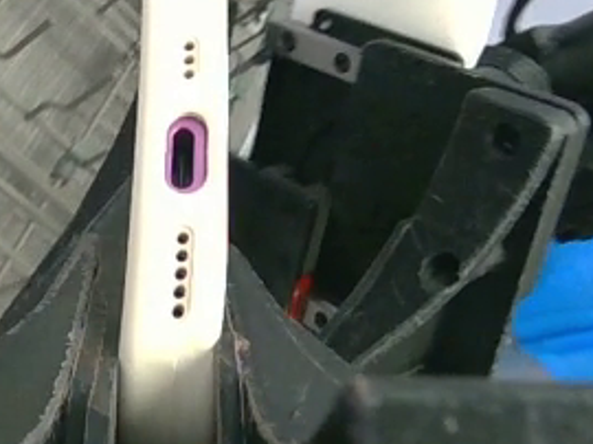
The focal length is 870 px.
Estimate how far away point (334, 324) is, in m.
0.204
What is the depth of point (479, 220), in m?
0.198
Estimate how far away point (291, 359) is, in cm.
9.1
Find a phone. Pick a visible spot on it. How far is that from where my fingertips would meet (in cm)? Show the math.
Where the fingertips would meet: pixel (160, 253), depth ≈ 14.9 cm
Phone: pixel (174, 275), depth ≈ 9.8 cm
Ahead = object depth - fingertip depth = 9.8 - 14.9 = -5.1 cm
Right of the fingertips ≈ 0.3 cm
Down from the fingertips ≈ -0.4 cm
Straight-line distance = sqrt(ahead^2 + right^2 + down^2) = sqrt((-5.1)^2 + 0.3^2 + (-0.4)^2) = 5.1 cm
